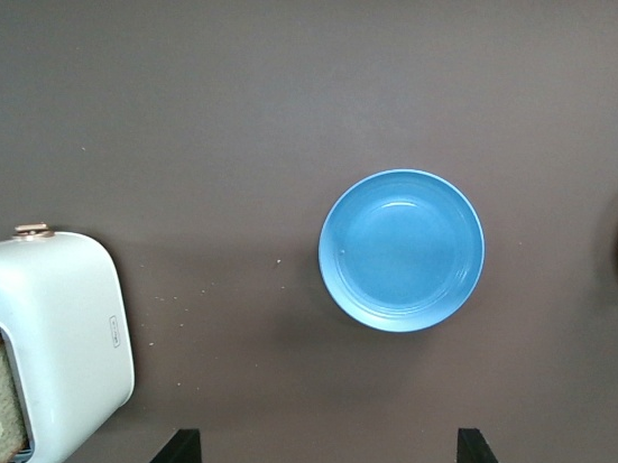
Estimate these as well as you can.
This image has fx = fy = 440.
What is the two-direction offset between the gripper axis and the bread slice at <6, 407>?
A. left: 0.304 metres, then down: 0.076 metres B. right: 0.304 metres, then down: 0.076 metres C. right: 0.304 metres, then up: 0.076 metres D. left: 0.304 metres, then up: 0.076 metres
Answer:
A
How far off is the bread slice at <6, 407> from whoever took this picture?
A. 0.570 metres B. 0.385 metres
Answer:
B
